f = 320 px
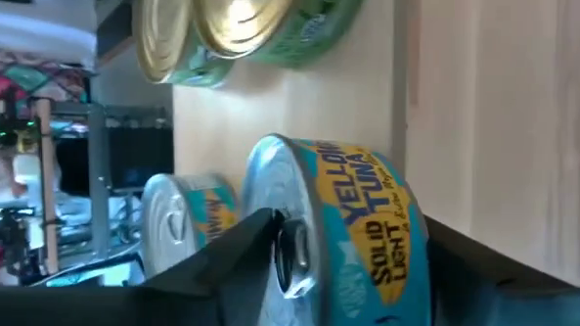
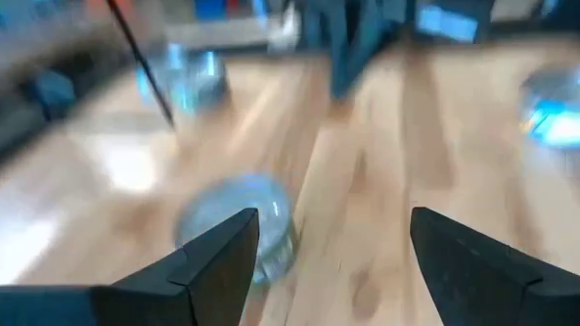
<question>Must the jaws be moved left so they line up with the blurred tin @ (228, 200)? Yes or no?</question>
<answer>yes</answer>
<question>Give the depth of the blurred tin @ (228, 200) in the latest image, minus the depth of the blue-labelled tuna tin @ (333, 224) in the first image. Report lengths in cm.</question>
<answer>16.0 centimetres</answer>
